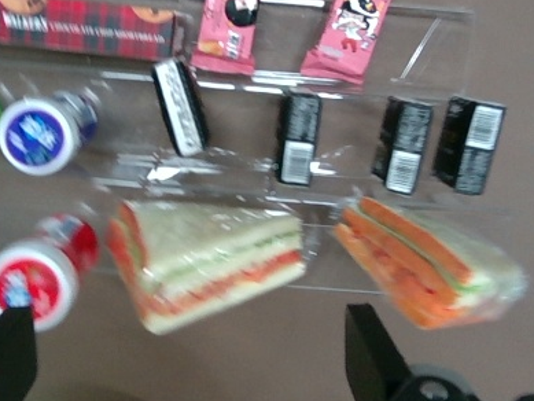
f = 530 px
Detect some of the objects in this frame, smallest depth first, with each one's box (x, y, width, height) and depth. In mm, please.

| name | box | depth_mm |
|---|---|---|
| wrapped sandwich | [107, 200, 198, 134] | 320 |
| wrapped sandwich | [335, 198, 192, 130] | 321 |
| small black box | [372, 96, 60, 99] | 404 |
| small black box | [432, 96, 73, 99] | 406 |
| small black box | [276, 92, 45, 93] | 406 |

